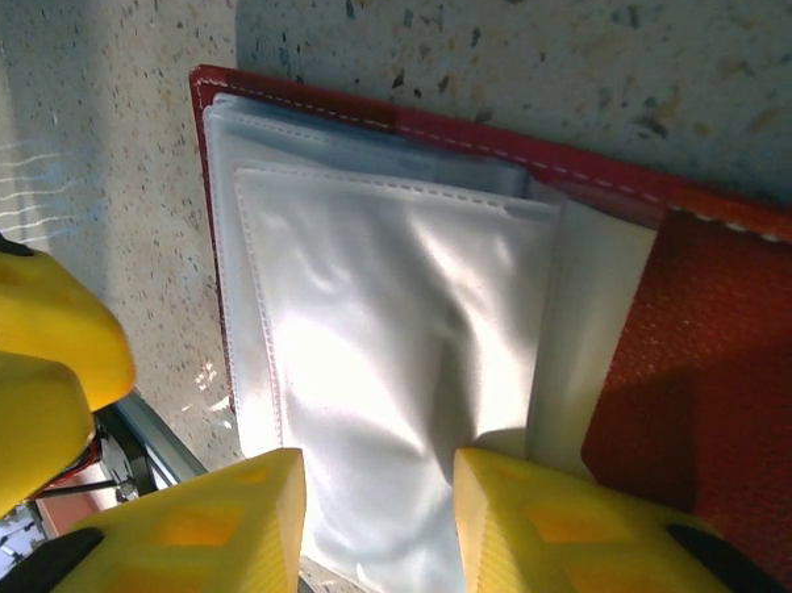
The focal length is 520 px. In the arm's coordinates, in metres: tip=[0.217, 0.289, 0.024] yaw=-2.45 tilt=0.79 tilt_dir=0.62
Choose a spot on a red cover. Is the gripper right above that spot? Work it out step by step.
Red cover: pixel (700, 356)
Where the gripper would land: (409, 453)
Error right in the picture: about 0.041 m
Error up in the picture: about 0.036 m
Picture right, in the arm's axes = (cos(yaw), sin(yaw)) = (cos(-2.45), sin(-2.45)) = (-0.770, -0.638)
Picture up, in the arm's axes = (-sin(yaw), cos(yaw)) = (0.638, -0.770)
Move = error right * picture right + error up * picture up = 0.041 * (-0.770, -0.638) + 0.036 * (0.638, -0.770) = (-0.009, -0.054) m
Target = tip + move = (0.217, 0.289) + (-0.009, -0.054) = (0.208, 0.235) m
Length of the move = sqrt((-0.009)^2 + (-0.054)^2) = 0.055 m
Lined up (within 0.02 m)? 0.055 >= 0.02, so no
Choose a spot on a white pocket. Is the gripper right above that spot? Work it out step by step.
White pocket: pixel (397, 330)
Where the gripper would land: (409, 453)
Error right in the picture: about -0.002 m
Error up in the picture: about 0.026 m
Picture right, in the arm's axes = (cos(yaw), sin(yaw)) = (cos(-2.45), sin(-2.45)) = (-0.770, -0.638)
Picture up, in the arm's axes = (-sin(yaw), cos(yaw)) = (0.638, -0.770)
Move = error right * picture right + error up * picture up = -0.002 * (-0.770, -0.638) + 0.026 * (0.638, -0.770) = (0.018, -0.019) m
Target = tip + move = (0.217, 0.289) + (0.018, -0.019) = (0.235, 0.270) m
Length of the move = sqrt(0.018^2 + (-0.019)^2) = 0.026 m
Lined up (within 0.02 m)? 0.026 >= 0.02, so no
